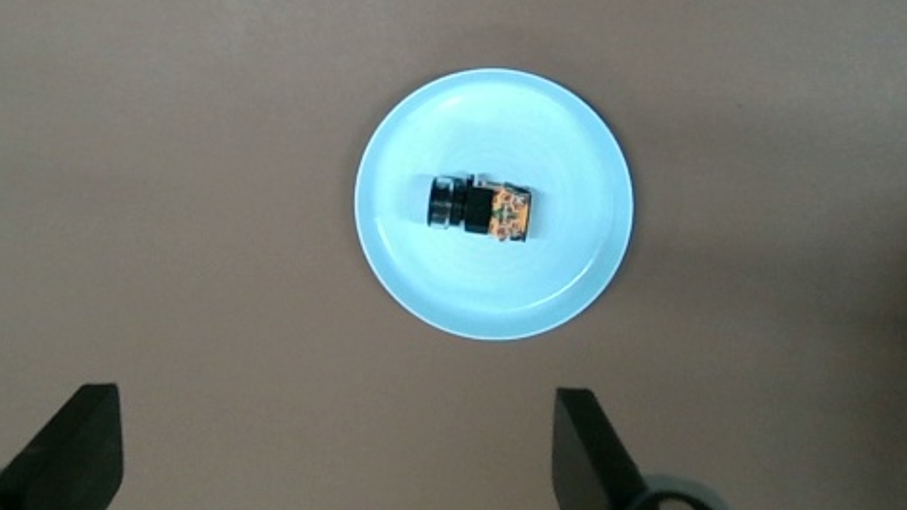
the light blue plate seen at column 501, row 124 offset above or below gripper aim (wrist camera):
Up by 5.0 centimeters.
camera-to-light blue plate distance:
50.0 centimeters.
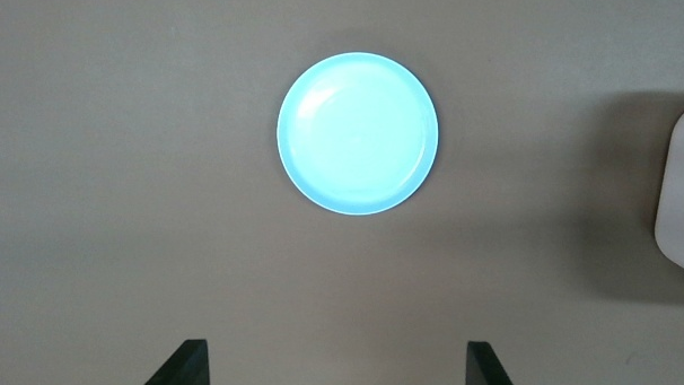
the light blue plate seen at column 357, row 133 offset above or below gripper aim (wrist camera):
Up by 10.9 centimeters.
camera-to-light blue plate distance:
51.4 centimeters.
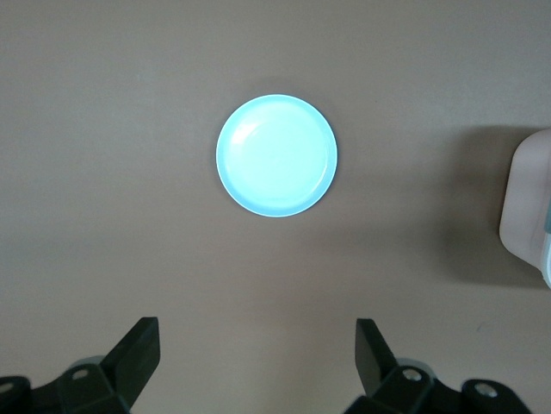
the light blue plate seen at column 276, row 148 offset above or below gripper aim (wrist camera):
Up by 12.7 centimeters.
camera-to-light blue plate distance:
51.9 centimeters.
